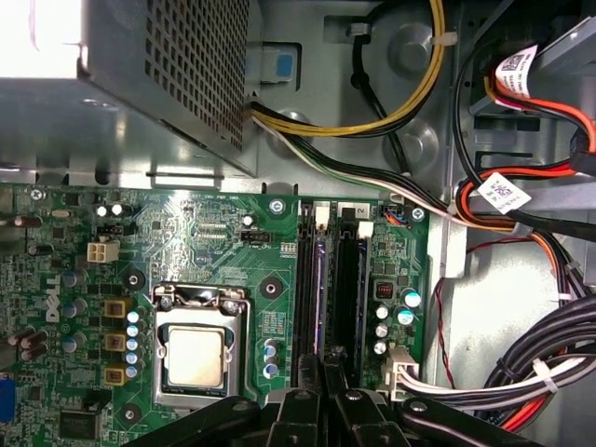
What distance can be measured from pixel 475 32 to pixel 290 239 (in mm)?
145

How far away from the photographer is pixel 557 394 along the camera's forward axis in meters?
0.21

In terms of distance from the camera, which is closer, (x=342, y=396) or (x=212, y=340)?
(x=342, y=396)

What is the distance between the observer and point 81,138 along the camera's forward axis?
106 mm

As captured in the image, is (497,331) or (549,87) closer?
(549,87)

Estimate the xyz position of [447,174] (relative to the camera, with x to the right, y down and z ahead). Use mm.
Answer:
(81, -29, 197)

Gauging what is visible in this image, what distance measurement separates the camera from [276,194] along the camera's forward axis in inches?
7.65

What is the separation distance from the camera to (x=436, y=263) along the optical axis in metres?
0.20

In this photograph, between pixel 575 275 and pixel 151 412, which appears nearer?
pixel 575 275

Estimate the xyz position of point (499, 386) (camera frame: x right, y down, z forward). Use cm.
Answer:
(7.9, 6.2, 14.2)

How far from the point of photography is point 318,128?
0.17 metres

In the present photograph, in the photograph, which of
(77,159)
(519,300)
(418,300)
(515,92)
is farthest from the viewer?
(519,300)

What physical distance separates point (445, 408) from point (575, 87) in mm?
135

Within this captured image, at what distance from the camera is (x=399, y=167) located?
20.0cm

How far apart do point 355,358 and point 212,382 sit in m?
0.08

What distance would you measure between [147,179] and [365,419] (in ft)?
0.55

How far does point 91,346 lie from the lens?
203mm

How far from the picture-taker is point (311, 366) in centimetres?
13.1

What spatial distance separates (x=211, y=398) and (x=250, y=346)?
3.4 centimetres

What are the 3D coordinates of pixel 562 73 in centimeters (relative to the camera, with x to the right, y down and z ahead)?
(9.7, -5.7, 13.3)

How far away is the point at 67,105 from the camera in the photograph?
0.07 m

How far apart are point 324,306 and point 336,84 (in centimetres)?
11.9

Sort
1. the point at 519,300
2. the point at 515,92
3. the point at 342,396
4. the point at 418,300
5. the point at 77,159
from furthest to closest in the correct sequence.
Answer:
the point at 519,300
the point at 418,300
the point at 77,159
the point at 515,92
the point at 342,396
